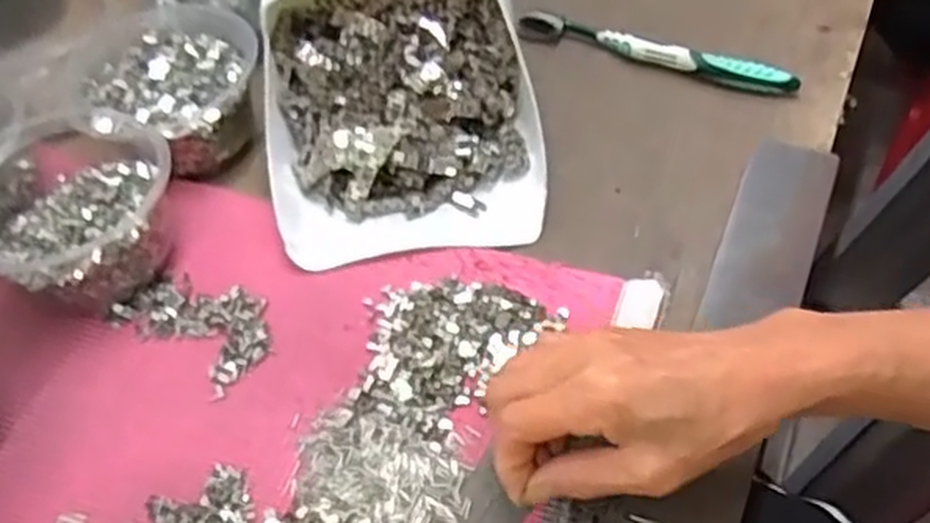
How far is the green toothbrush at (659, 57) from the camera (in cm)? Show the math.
Edge pixels: (517, 23), (799, 87)
Physical size parallel to the image plane ≈ 18.2 cm
Apparent size = √((799 − 517)² + (87 − 23)²) = 289 px
Focal length ≈ 890 px
Depth = focal length × physical size / apparent size = 890 × 18.2 / 289 = 56.0 cm
